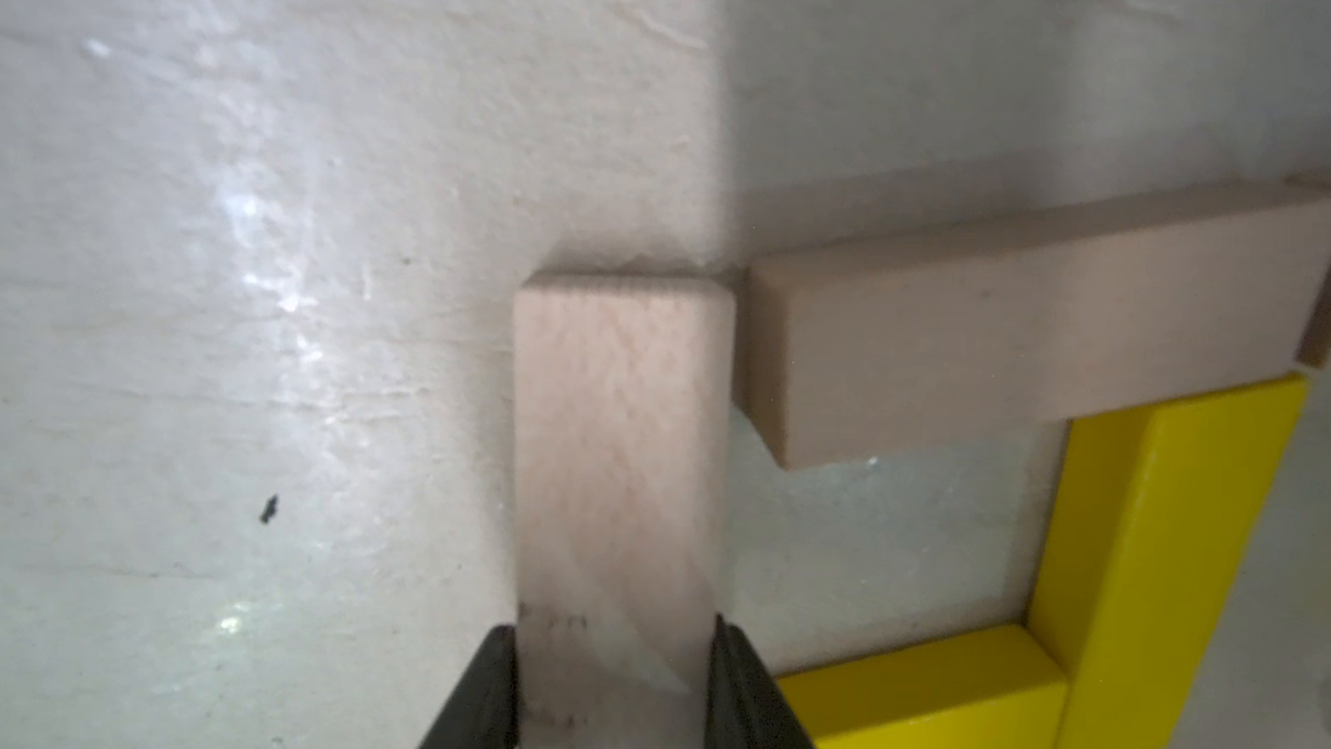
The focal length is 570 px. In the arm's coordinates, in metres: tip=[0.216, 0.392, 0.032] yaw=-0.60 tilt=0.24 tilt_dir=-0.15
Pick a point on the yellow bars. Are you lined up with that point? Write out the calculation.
Yellow bars: pixel (1169, 548)
Spot straight below the gripper: (618, 674)
Error right in the image ≈ 0.105 m
Error up in the image ≈ 0.011 m
Image right, in the arm's axes = (cos(yaw), sin(yaw)) = (cos(-0.60), sin(-0.60)) = (0.825, -0.565)
Image up, in the arm's axes = (-sin(yaw), cos(yaw)) = (0.565, 0.825)
Move = error right · image right + error up · image up = 0.105 · (0.825, -0.565) + 0.011 · (0.565, 0.825) = (0.093, -0.050) m
New position = tip + move = (0.216, 0.392) + (0.093, -0.050) = (0.309, 0.342) m
Length of the move = √(0.093² + (-0.050)²) = 0.106 m
Lined up (within 0.02 m)? 0.106 ≥ 0.02, so no
